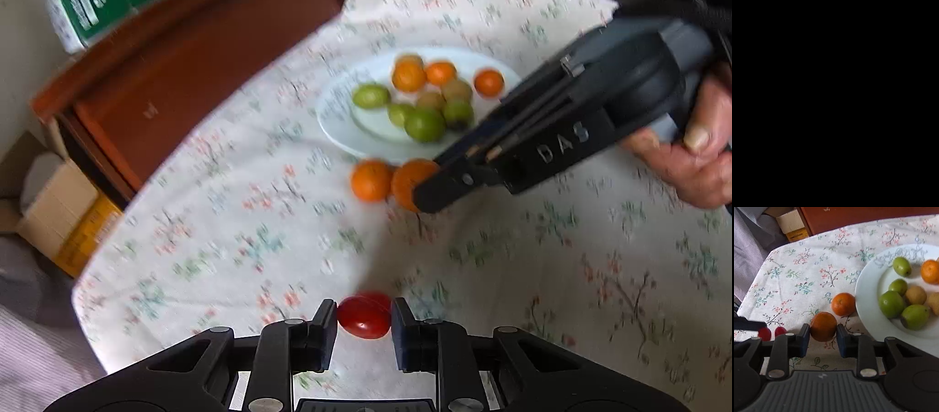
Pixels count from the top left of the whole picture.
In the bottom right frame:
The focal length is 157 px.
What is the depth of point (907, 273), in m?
0.197
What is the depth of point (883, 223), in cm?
31.6
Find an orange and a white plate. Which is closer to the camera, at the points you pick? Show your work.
Orange: at (823, 326), depth ≈ 14.1 cm
White plate: at (866, 300), depth ≈ 19.9 cm
Compare the depths: 14.1 < 19.9
Closer to the camera: orange
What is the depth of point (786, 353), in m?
0.074
